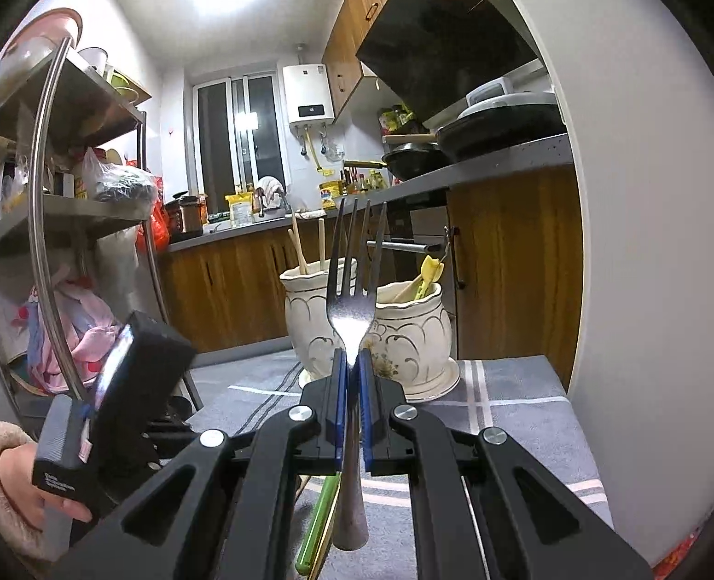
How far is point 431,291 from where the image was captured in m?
0.284

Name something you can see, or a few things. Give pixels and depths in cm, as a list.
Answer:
- silver fork [350, 310]: 14.6 cm

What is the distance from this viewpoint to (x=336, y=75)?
1.597 m

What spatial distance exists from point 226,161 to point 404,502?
2.436 meters

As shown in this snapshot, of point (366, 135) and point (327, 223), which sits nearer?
point (327, 223)

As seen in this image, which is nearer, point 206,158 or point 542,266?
point 542,266

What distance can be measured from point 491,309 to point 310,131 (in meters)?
2.009

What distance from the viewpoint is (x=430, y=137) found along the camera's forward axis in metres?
0.811

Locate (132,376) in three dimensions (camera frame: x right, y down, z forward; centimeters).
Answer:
(-9.4, 3.7, 8.7)

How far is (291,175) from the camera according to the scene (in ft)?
6.655

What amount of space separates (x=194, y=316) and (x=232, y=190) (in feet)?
3.627

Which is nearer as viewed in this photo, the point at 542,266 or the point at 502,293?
the point at 542,266

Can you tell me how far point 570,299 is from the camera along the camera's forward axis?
0.356 meters

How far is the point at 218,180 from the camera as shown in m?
1.979

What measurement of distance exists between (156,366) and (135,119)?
103.5cm

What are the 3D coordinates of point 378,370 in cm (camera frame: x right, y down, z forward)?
(2.1, 7.8, 27.0)

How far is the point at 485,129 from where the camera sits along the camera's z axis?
0.407 metres

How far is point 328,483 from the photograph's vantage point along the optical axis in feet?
0.620
